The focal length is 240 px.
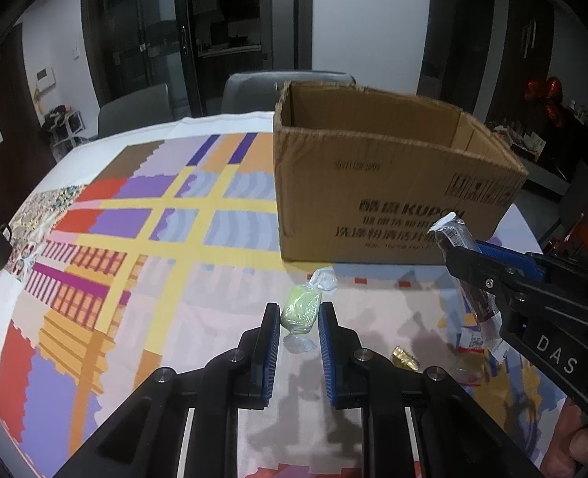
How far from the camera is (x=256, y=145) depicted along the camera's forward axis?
442mm

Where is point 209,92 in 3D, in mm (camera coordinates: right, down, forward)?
(-1196, -2069, 2813)

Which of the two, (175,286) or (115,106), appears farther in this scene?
(115,106)

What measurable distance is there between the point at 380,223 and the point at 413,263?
85 millimetres

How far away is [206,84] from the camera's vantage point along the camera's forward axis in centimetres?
271.6

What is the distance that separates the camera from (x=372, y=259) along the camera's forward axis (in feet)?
0.804

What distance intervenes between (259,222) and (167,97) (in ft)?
2.261

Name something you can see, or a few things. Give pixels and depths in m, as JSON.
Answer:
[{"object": "snack bar", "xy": [454, 237], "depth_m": 0.122}, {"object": "green wrapped candy", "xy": [301, 310], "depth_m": 0.117}, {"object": "patterned tablecloth", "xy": [144, 256], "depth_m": 0.267}, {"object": "gold wrapped sweet", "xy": [405, 357], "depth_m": 0.180}, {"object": "open brown cardboard box", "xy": [380, 189], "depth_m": 0.172}]

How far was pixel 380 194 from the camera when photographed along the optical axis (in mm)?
175

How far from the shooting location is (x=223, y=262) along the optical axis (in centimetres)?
26.0

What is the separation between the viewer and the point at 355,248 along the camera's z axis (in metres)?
0.232

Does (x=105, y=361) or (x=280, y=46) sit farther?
(x=280, y=46)

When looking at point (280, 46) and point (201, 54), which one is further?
point (201, 54)

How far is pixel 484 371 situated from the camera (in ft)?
0.528

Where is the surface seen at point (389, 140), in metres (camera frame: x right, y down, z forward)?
(0.062, -0.065, 0.140)

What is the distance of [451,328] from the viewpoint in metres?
0.199

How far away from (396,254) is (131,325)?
11.63 inches

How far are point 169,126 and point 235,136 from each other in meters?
0.268
